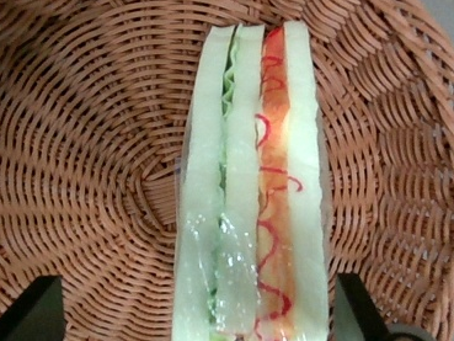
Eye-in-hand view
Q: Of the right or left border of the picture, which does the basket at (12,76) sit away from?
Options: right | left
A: right
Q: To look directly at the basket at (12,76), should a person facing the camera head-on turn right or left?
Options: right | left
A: right
